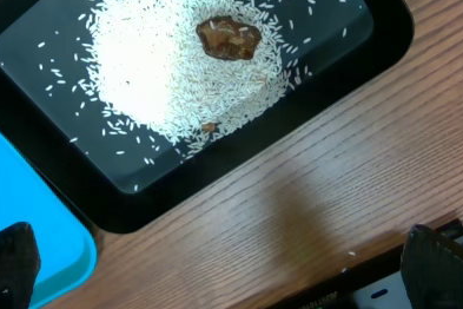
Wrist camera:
Query: Do I correct left or right to get aligned with the black tray at column 354, row 59?
Result: right
Query: Measured only along the gripper's pointing direction, how far away from the fingertips is the black tray at column 354, row 59 (meters)?
Result: 0.204 meters
